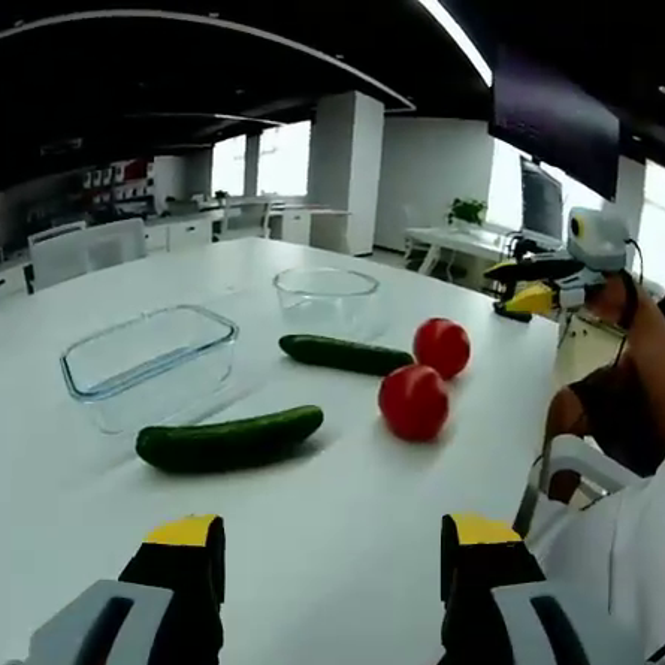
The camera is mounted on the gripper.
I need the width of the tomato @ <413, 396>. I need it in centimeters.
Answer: 6.2
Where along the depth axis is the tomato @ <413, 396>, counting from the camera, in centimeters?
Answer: 26.2
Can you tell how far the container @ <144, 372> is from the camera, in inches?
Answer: 9.6
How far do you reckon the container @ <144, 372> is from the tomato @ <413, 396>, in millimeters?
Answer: 235
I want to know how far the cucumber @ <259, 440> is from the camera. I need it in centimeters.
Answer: 23.8
